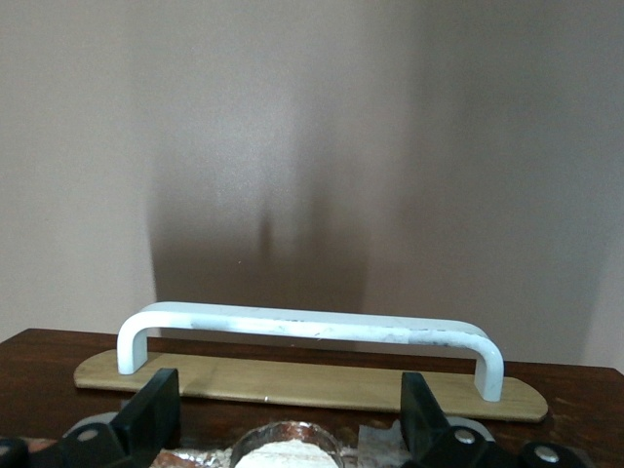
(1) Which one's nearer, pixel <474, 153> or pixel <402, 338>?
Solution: Pixel <402, 338>.
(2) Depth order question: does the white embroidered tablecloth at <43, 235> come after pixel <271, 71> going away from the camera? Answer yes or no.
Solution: White embroidered tablecloth not found.
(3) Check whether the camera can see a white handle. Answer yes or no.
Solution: Yes.
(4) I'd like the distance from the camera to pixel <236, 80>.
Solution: About 26.9 centimeters.
